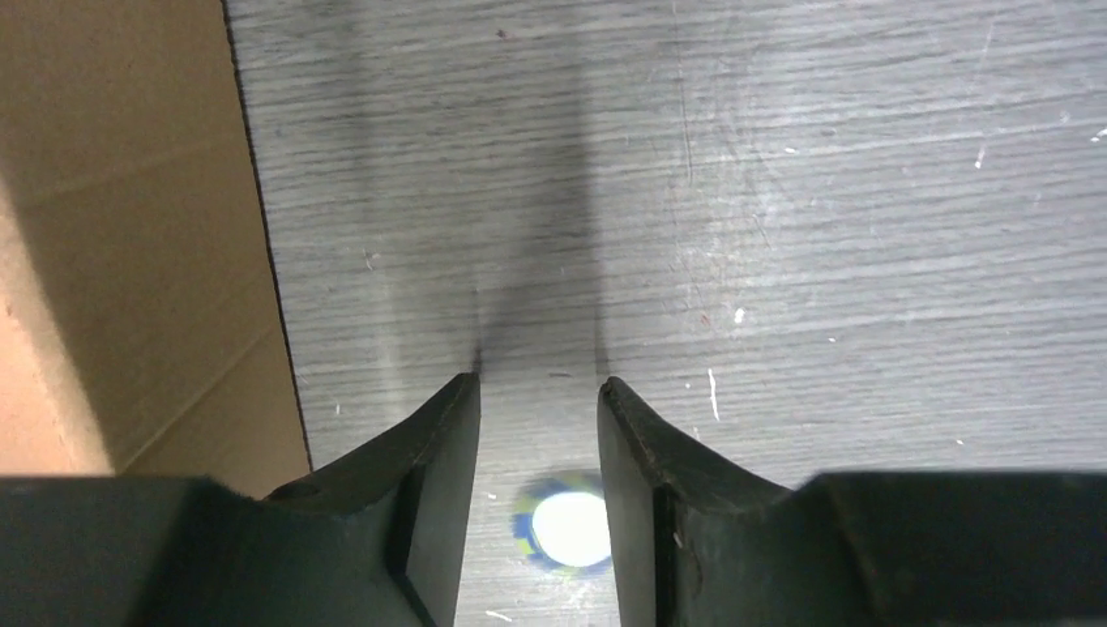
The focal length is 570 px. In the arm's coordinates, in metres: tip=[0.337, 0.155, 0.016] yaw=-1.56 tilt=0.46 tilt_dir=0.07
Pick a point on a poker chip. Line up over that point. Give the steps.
Poker chip: at (559, 521)
Spot straight below the gripper: (536, 377)
Offset right in the image ≈ 0.006 m
Offset up in the image ≈ -0.054 m
Image right, in the arm's axes = (cos(yaw), sin(yaw)) = (cos(-1.56), sin(-1.56)) = (0.011, -1.000)
Image up, in the arm's axes = (-sin(yaw), cos(yaw)) = (1.000, 0.011)
Move = offset right × image right + offset up × image up = 0.006 × (0.011, -1.000) + (-0.054) × (1.000, 0.011) = (-0.054, -0.007) m
Target = tip + move = (0.337, 0.155) + (-0.054, -0.007) = (0.283, 0.148) m
Distance to move = √((-0.054)² + (-0.007)²) = 0.054 m
Lined up before moving (within 0.02 m)? 0.054 ≥ 0.02, so no
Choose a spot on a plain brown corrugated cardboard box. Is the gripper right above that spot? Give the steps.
Plain brown corrugated cardboard box: at (148, 391)
Spot straight below the gripper: (536, 377)
Offset right in the image ≈ -0.065 m
Offset up in the image ≈ 0.027 m (measured parallel to the ground, though from here the point appears below the landing spot)
Image right, in the arm's axes = (cos(yaw), sin(yaw)) = (cos(-1.56), sin(-1.56)) = (0.011, -1.000)
Image up, in the arm's axes = (-sin(yaw), cos(yaw)) = (1.000, 0.011)
Move = offset right × image right + offset up × image up = -0.065 × (0.011, -1.000) + 0.027 × (1.000, 0.011) = (0.026, 0.065) m
Target = tip + move = (0.337, 0.155) + (0.026, 0.065) = (0.363, 0.220) m
Distance to move = √(0.026² + 0.065²) = 0.070 m
Lined up (within 0.02 m)? 0.070 ≥ 0.02, so no
